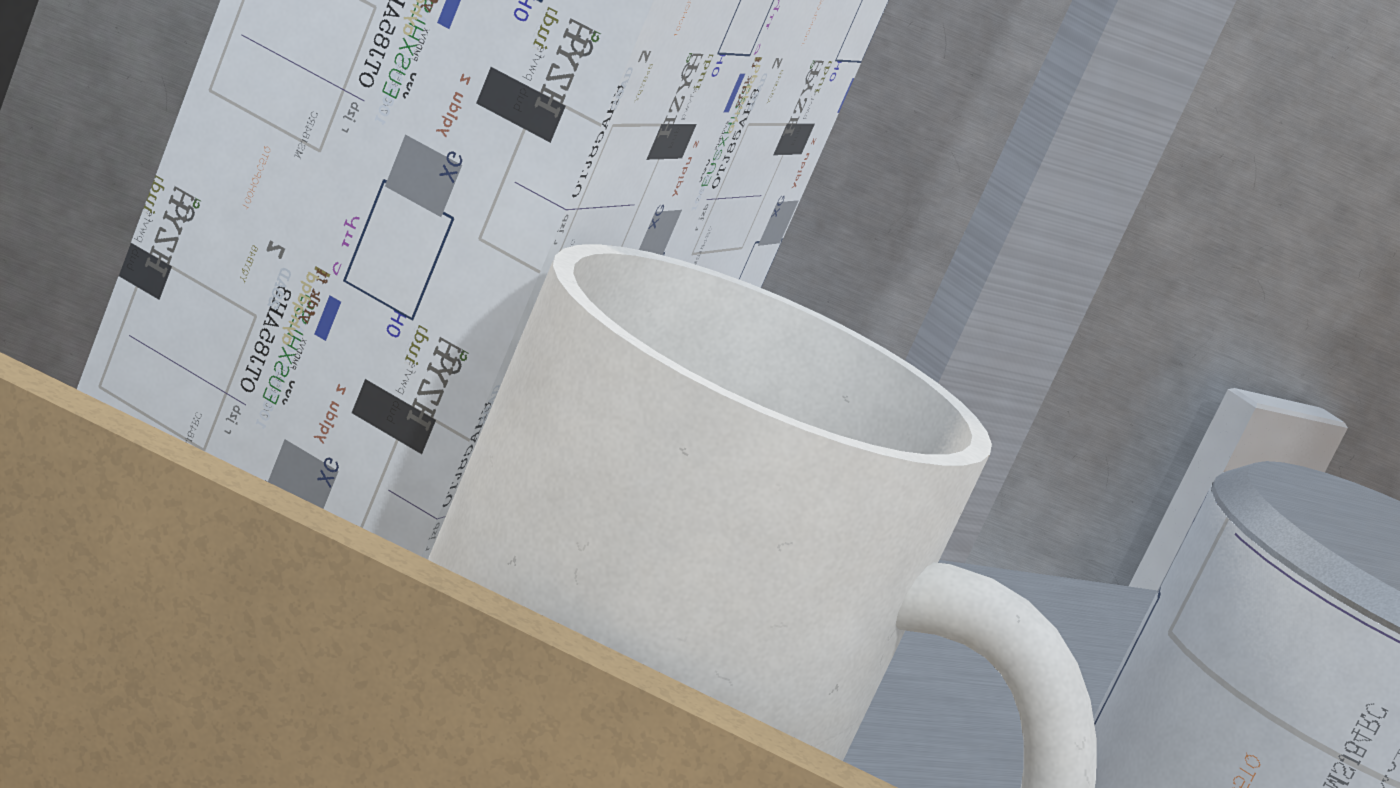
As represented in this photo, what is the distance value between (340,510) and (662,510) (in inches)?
3.25

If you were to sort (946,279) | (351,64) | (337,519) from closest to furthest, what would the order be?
(337,519) → (351,64) → (946,279)

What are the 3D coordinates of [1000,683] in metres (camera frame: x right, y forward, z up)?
(0.073, 0.622, -0.070)

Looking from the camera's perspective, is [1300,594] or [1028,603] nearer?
[1028,603]

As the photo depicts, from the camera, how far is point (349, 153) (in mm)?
394

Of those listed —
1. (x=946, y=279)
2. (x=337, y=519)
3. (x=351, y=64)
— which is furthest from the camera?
(x=946, y=279)

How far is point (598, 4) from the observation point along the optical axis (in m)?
0.38

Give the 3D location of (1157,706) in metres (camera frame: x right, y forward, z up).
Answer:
(0.073, 0.412, -0.050)

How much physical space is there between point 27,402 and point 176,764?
0.171ft

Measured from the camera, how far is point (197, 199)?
0.41 m

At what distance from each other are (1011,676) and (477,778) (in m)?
0.07

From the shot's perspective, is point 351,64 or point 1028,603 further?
point 351,64

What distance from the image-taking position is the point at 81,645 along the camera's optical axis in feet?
1.12

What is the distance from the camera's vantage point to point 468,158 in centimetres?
38.6

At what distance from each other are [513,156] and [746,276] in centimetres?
9.0

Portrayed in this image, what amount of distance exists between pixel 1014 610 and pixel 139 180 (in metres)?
2.40

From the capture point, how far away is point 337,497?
401 mm

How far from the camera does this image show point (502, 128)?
383 mm

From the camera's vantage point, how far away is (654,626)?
13.39 inches

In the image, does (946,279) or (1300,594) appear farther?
(946,279)

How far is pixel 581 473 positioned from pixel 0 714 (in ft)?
0.28

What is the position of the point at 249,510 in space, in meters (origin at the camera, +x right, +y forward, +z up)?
(-0.058, 0.334, -0.015)

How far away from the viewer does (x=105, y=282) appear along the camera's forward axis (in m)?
2.69
